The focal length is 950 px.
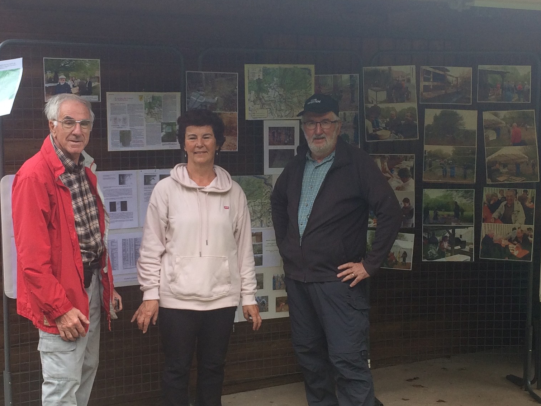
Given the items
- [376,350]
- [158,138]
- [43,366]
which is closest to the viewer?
[43,366]

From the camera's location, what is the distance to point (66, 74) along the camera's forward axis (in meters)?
5.22

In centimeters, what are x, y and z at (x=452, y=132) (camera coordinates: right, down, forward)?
(119, -46, 624)

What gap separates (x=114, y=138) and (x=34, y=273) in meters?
1.44

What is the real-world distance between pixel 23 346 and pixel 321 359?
64.2 inches

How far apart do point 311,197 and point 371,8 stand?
159 cm

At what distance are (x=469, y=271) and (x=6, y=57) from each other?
351 centimetres

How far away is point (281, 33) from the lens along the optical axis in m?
5.94

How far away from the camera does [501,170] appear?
6.20m

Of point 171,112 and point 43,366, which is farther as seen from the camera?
point 171,112

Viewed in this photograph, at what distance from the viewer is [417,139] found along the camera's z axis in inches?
247

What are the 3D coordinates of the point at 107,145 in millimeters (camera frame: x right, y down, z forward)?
(-914, -319, 5351)

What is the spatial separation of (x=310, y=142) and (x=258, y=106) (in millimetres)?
866

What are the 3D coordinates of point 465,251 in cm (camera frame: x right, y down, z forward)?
(127, 32, 624)

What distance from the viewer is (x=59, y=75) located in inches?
205

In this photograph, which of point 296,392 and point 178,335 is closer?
point 178,335

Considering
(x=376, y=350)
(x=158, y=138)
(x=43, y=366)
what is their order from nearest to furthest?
(x=43, y=366)
(x=158, y=138)
(x=376, y=350)

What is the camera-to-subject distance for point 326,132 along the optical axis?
5010 millimetres

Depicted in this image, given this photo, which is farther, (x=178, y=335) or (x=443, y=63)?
(x=443, y=63)

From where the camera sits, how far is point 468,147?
6220 mm

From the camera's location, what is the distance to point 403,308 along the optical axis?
6.65 meters

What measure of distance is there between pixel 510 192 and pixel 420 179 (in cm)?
65

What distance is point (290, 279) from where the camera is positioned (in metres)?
5.09
